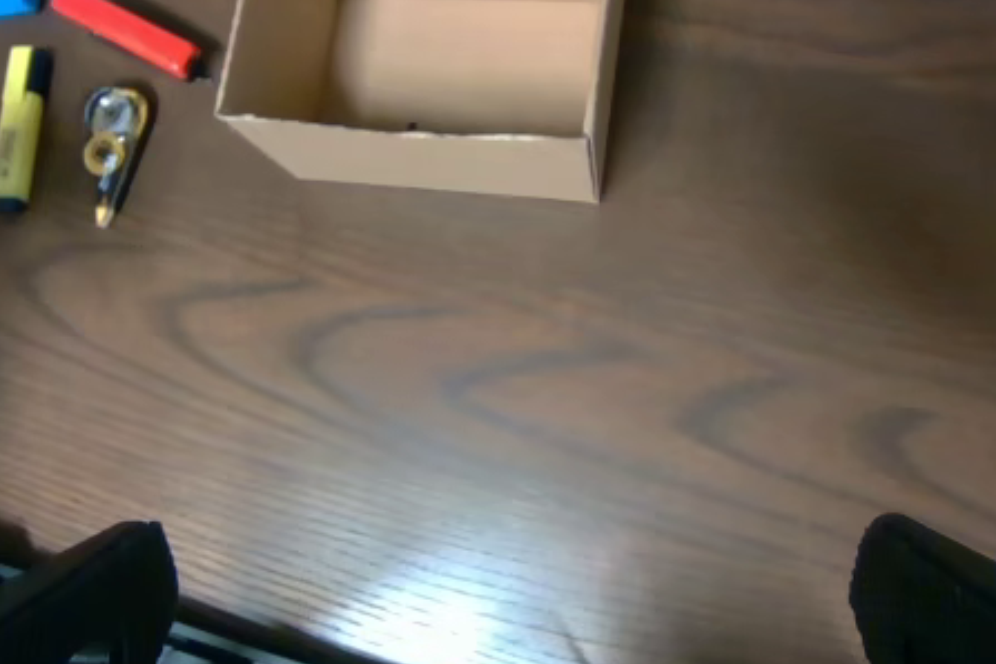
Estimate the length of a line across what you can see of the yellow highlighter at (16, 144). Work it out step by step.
Actual size ≈ 11.7 cm
Edges: (4, 213), (34, 47)
Apparent size = sqrt((34 - 4)^2 + (213 - 47)^2) = 169 px
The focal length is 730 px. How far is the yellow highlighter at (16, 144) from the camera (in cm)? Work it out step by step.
Distance = focal length * actual size / apparent size = 730 * 11.7 / 169 = 50.5 cm
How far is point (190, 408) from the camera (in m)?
0.443
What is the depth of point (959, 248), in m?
0.389
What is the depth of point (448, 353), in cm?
42.4
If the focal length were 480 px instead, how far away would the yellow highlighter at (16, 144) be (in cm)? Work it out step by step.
Distance = focal length * actual size / apparent size = 480 * 11.7 / 169 = 33.2 cm
